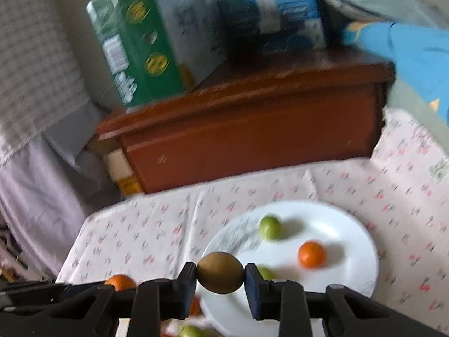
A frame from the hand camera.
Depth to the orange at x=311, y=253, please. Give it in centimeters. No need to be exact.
It's 27 cm away.
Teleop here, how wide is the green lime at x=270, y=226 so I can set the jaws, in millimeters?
It measures about 29 mm.
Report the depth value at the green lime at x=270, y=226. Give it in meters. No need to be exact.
Around 0.32 m.
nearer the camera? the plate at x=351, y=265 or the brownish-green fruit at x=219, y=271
The closer one is the brownish-green fruit.
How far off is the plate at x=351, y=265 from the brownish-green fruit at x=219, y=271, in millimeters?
Best guess: 199 mm.
